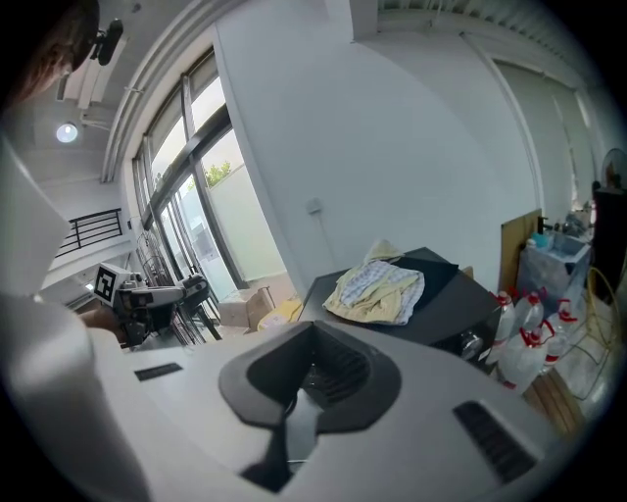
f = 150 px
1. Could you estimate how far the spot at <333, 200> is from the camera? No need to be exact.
About 0.93 m from the camera.
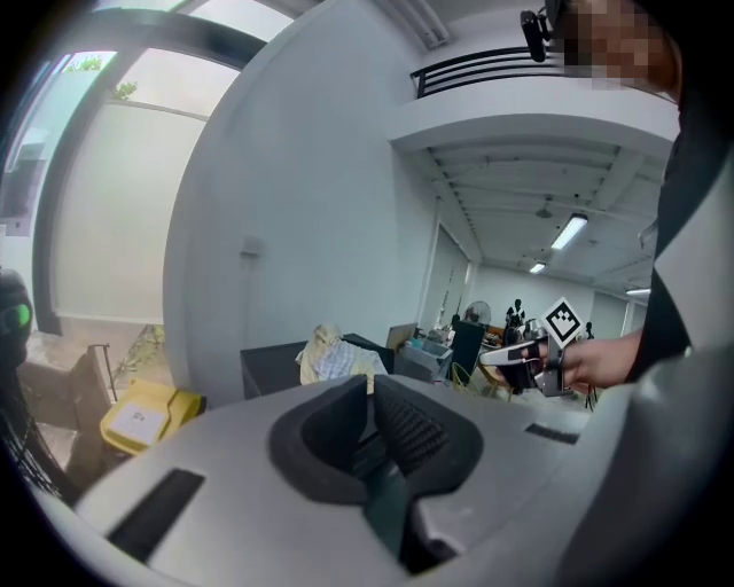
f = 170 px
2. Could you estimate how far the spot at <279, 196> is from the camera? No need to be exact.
About 0.75 m from the camera.
